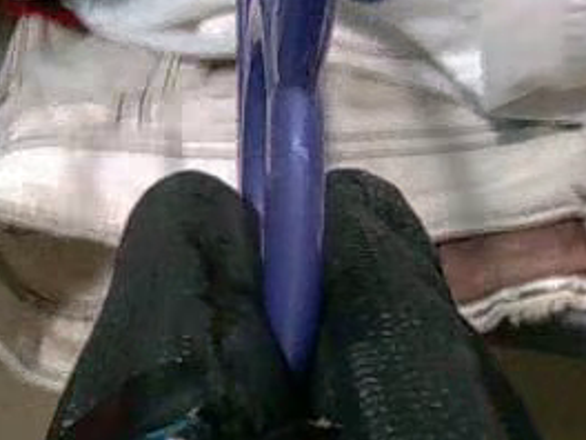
Out of the spot at (x=422, y=96) and the spot at (x=118, y=72), which one is the farther away?
Answer:
The spot at (x=118, y=72)
i need the depth for the spot at (x=218, y=296)
Roughly is fine.
Answer:
69 millimeters
What distance separates the spot at (x=342, y=243) from the camera? Roughly is fine.
Answer:
78 millimeters
Work out how far the spot at (x=378, y=196) is from the spot at (x=342, y=243). Roughly is fine.
Answer:
9 millimeters
Can you tell if the spot at (x=418, y=263) is more than 100 millimeters away from the camera?
Answer:
No
Depth to the spot at (x=520, y=141), please. Roughly is fine.
Answer:
235 millimeters
The spot at (x=378, y=196) — depth? Roughly is fine.
Answer:
85 millimeters
